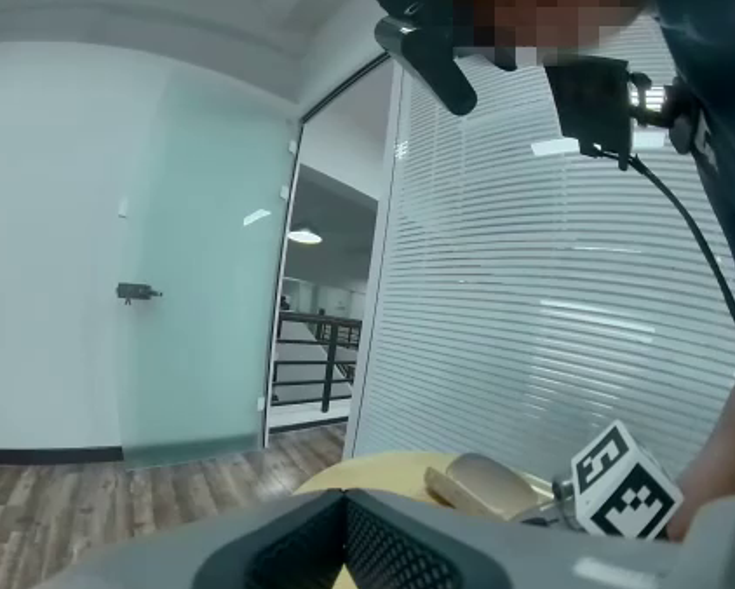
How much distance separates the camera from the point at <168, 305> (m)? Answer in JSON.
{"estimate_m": 1.16}
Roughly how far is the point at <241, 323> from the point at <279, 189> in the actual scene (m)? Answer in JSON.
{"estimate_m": 0.88}
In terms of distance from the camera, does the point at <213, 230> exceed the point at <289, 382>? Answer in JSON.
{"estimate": false}
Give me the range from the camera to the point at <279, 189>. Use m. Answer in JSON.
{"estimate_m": 1.62}
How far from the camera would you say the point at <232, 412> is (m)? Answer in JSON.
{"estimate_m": 1.38}
